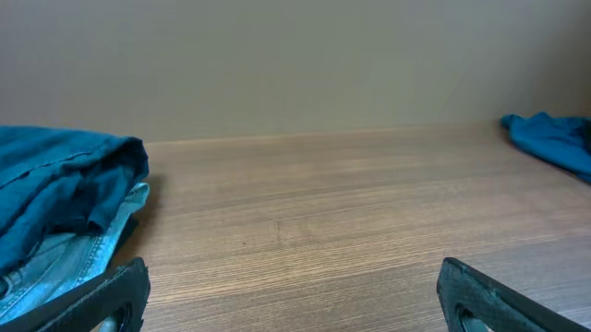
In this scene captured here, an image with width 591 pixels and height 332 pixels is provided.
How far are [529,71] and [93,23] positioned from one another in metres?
0.908

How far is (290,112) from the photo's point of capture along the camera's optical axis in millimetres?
625

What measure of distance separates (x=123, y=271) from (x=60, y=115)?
0.598m

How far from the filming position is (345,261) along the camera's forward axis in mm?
335

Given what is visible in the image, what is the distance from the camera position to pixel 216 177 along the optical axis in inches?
18.85

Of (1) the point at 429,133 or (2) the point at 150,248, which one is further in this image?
(1) the point at 429,133

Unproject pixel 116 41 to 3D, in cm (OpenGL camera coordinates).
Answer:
(-29.8, 20.9, -49.3)

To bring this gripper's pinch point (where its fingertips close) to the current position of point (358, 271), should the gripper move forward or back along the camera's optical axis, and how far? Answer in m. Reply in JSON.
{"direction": "forward", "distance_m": 0.227}

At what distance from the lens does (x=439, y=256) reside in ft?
1.130

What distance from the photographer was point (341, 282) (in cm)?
30.9

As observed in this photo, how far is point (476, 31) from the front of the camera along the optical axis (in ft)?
2.044

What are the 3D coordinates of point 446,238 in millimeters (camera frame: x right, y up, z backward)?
(187, -89, -371)

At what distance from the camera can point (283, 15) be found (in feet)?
1.733

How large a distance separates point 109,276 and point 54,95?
0.592 metres

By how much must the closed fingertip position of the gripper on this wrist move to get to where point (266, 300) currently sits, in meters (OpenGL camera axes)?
(-0.028, -0.095, -0.193)

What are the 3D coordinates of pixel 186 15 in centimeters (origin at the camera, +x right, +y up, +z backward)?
(-18.4, 25.3, -49.6)

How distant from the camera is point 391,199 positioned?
44.2 cm

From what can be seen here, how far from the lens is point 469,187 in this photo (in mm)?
477

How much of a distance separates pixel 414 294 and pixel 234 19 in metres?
0.494

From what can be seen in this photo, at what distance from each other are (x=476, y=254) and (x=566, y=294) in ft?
0.277

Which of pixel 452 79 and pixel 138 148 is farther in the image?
pixel 452 79

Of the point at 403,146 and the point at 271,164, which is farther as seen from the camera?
the point at 403,146

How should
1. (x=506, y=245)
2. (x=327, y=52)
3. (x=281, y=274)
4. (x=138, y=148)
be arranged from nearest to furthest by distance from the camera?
(x=281, y=274) < (x=506, y=245) < (x=138, y=148) < (x=327, y=52)

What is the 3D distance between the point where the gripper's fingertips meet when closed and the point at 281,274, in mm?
236

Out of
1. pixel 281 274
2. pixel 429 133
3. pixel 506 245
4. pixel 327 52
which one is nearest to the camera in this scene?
pixel 281 274

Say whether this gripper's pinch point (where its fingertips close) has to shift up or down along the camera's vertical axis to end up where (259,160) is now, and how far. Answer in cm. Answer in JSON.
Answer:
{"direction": "up", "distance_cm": 4.6}

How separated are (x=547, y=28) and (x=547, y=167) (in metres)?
0.339
